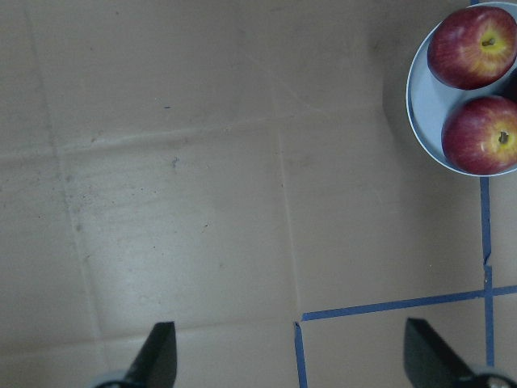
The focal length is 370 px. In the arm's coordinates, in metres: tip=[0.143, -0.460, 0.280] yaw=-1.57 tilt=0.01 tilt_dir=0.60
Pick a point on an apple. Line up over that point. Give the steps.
Apple: at (480, 128)
Spot straight below the gripper: (272, 222)
Error right in the picture: about 0.202 m
Error up in the picture: about 0.101 m
Picture right, in the arm's axes = (cos(yaw), sin(yaw)) = (cos(-1.57), sin(-1.57)) = (0.001, -1.000)
Picture up, in the arm's axes = (-sin(yaw), cos(yaw)) = (1.000, 0.001)
Move = error right * picture right + error up * picture up = 0.202 * (0.001, -1.000) + 0.101 * (1.000, 0.001) = (0.101, -0.202) m
Goal = tip + move = (0.143, -0.460) + (0.101, -0.202) = (0.244, -0.662) m
Length of the move = sqrt(0.101^2 + (-0.202)^2) = 0.226 m
Already lined up (within 0.02 m)? 0.226 >= 0.02, so no
